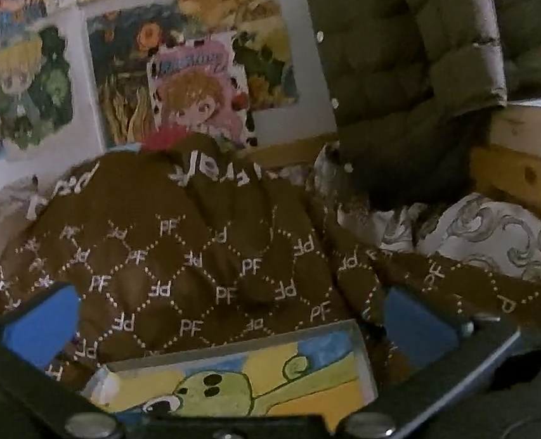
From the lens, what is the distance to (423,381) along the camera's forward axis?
6.9cm

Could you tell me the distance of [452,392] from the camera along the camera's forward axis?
0.213 ft

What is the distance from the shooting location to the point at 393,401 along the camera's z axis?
6.4cm

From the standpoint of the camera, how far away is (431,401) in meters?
0.063

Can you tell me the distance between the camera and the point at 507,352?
76 millimetres
